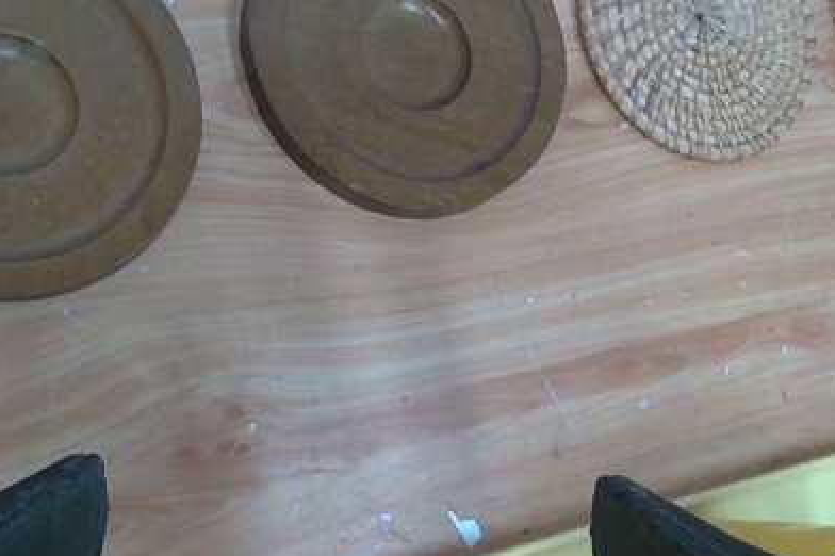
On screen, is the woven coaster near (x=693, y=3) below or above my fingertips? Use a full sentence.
In the frame, the woven coaster near (x=693, y=3) is above the fingertips.
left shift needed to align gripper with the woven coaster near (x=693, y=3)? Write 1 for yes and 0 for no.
0
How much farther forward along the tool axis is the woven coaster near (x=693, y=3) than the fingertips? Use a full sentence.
In the gripper's forward direction, the gap from the tips to the woven coaster near (x=693, y=3) measures 0.228 m.
